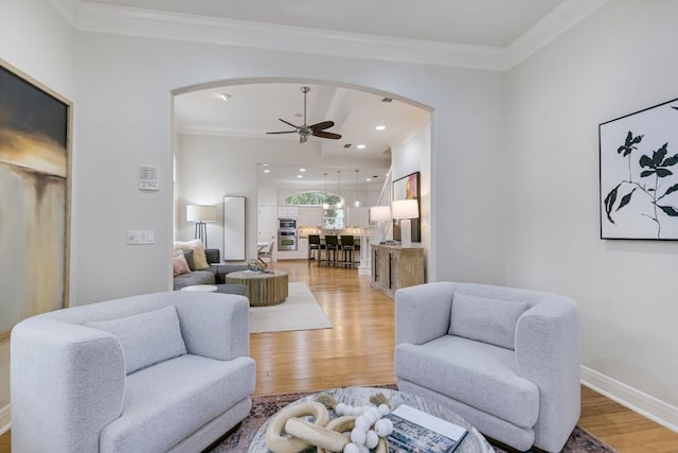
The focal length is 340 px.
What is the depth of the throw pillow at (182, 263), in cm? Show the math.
Edges: (181, 254), (181, 274)
Actual size ~ 30.2 cm
Apparent size = 274 - 254 = 20 px
Depth = focal length * actual size / apparent size = 340 * 30.2 / 20 = 513.4 cm
